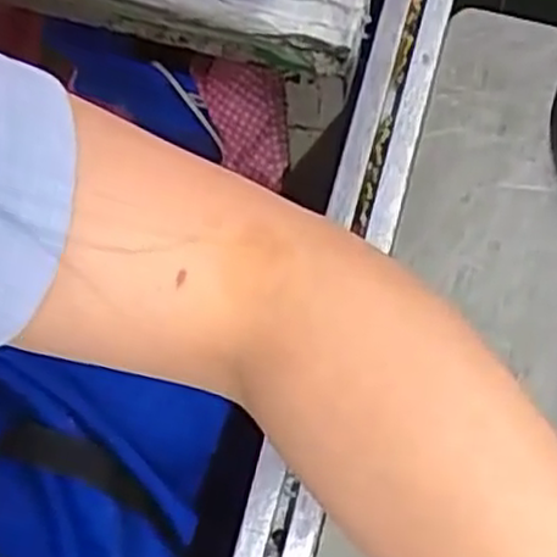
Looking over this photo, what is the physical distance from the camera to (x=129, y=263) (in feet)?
0.81

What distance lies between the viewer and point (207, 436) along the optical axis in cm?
59.1

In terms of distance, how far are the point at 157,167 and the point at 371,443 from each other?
0.338 ft

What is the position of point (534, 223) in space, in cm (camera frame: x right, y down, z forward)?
(14.3, -3.1, 47.8)

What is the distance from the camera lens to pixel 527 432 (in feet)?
0.80

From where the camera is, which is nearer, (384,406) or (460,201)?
(384,406)

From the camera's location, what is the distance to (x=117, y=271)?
248 millimetres

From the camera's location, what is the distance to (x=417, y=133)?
19.51 inches

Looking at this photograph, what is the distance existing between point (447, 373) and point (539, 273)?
0.25 metres

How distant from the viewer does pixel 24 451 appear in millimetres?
511

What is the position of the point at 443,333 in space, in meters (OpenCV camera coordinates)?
(0.049, 0.016, 0.253)

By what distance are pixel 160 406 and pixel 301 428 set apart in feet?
1.06

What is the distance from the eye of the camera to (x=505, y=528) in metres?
0.23

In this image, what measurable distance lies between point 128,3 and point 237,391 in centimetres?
30.1

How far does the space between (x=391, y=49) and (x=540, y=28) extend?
0.09 metres

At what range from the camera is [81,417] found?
53.2 cm

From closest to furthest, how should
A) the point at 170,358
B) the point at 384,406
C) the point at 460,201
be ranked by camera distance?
the point at 384,406
the point at 170,358
the point at 460,201

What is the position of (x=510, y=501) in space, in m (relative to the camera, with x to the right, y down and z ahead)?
(0.063, 0.060, 0.229)

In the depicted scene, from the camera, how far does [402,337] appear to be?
9.79 inches

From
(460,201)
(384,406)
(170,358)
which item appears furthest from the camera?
(460,201)

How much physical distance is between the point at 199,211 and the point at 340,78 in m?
0.27

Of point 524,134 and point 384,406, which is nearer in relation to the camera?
point 384,406
